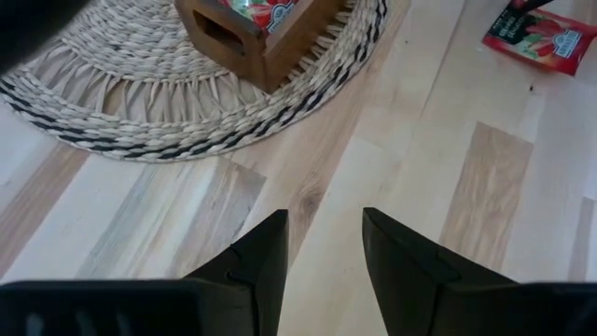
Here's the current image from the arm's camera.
From the jaws, how far left or right is the red tea sachet at pixel 544,38? Tell me briefly.
Answer: Looks like 0.199 metres to the right.
How much farther forward along the tool axis is the red tea sachet at pixel 544,38 than the fingertips? Tell me briefly.
Answer: About 0.185 metres, forward only.
Tell me the up/down offset of the red tea sachet at pixel 544,38 relative to the end effector's line of sight in the wrist image. Tell me briefly.
Answer: About 0.074 metres up.
